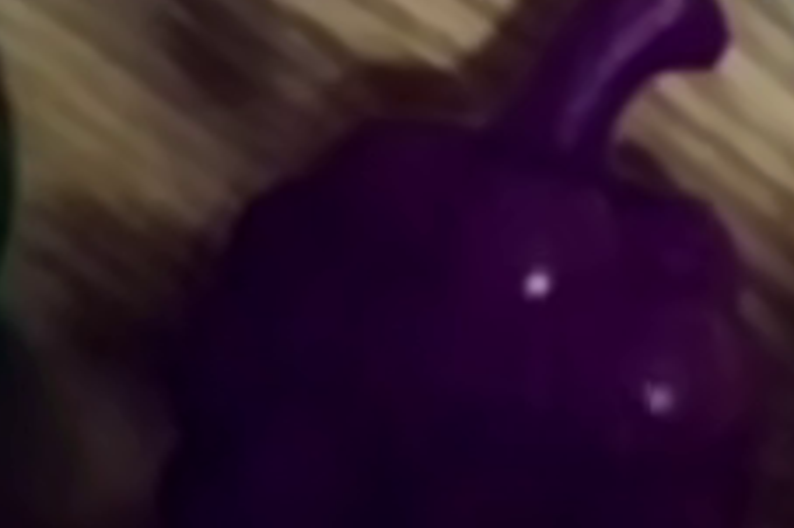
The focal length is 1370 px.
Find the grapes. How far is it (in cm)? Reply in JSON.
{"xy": [466, 515], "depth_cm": 12.3}
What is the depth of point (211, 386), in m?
0.130
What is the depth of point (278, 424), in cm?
12.5
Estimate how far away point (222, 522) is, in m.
0.129
